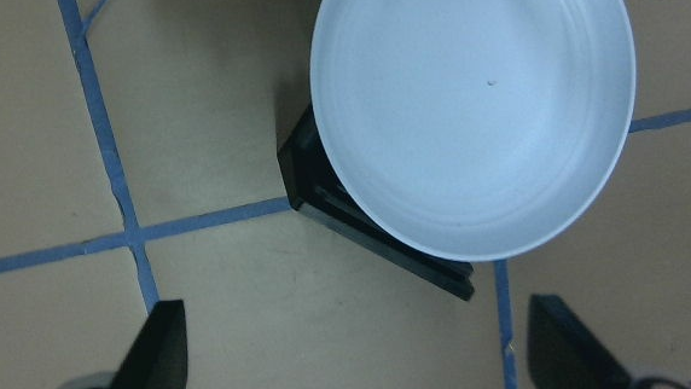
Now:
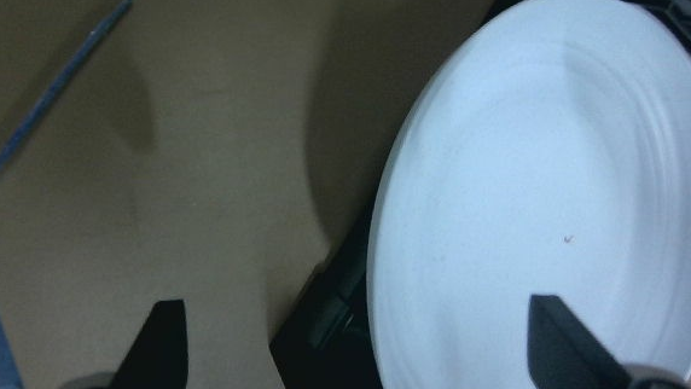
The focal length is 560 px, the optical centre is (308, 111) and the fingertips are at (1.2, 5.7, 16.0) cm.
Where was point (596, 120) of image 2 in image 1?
out of view
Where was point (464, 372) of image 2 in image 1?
[400, 162]
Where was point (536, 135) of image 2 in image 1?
[464, 1]
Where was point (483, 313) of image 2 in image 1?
[417, 125]
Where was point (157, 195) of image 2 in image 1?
[199, 33]
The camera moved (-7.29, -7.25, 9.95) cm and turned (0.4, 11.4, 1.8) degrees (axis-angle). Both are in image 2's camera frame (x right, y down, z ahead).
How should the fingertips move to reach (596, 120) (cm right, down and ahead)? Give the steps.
Same point in image 1: out of view, so can't triangulate
Estimated depth ≈ 24.8 cm
Right of the camera = (x - centre x) · depth / focal length = (596 - 308) · 24.8 / 560 = 12.8 cm
Down from the camera = (y - centre y) · depth / focal length = (120 - 111) · 24.8 / 560 = 0.4 cm
From the fingertips = (right, down, depth) - fingertips = (12.8, 0.4, 24.8) - (1.2, 5.7, 16.0) = (11.6, -5.3, 8.8) cm
Would the fingertips close on that exact spot? no
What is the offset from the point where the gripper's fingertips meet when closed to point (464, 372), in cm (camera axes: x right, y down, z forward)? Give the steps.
Same point in image 1: (400, 162)
Lens distortion: small
Without the rotation = (400, 162) rotated by (-0.4, -11.4, -1.8) degrees = (289, 164)
Parallax in y = 164 - 372 = -208 px
Pixels from centre = 164 - 111 = 53 px
Depth = (focal length · move down - pixels from centre · move ahead) / parallax = (560 · (-7.25) - 53 · 9.95) / (-208) = (-4060 - 527.35) / (-208) = -4587.35 / (-208) = 22.1 cm
Right of the camera = (x - centre x) · depth / focal length = (464 - 308) · 22.1 / 560 = 6.2 cm
Down from the camera = (y - centre y) · depth / focal length = (372 - 111) · 22.1 / 560 = 10.3 cm
From the fingertips = (right, down, depth) - fingertips = (6.2, 10.3, 22.1) - (1.2, 5.7, 16.0) = (5.0, 4.6, 6.1) cm
Would the fingertips close on that exact spot? no
